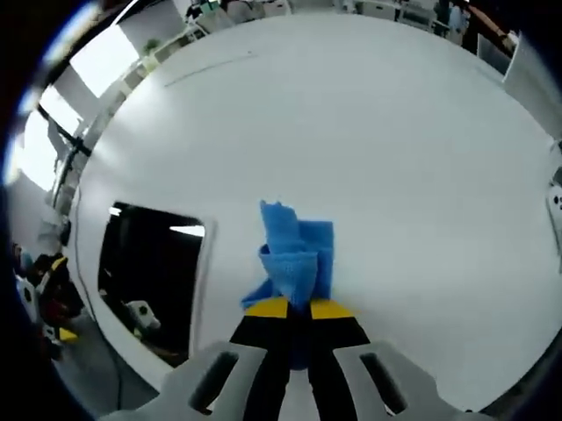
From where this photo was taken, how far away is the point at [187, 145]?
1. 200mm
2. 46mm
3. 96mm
1.
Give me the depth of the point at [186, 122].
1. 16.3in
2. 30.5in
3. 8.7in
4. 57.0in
3.
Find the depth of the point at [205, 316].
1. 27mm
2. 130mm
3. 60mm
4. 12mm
2.
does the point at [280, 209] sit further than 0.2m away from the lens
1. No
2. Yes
1.
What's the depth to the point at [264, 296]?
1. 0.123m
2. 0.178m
1.
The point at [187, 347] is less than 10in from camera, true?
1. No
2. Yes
2.
